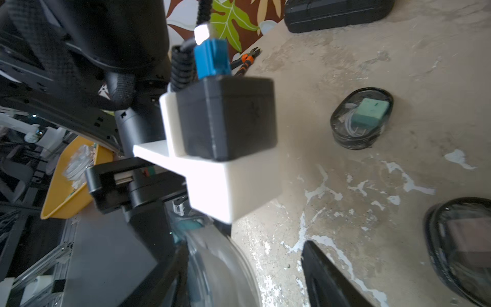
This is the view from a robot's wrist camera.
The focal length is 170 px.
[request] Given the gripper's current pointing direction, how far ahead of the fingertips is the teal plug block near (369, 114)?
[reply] The teal plug block near (369, 114) lies ahead of the gripper tips, along the gripper axis, by 8.9 in.
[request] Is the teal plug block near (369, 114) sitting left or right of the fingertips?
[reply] Horizontally, the teal plug block near (369, 114) is offset from the gripper to the right.
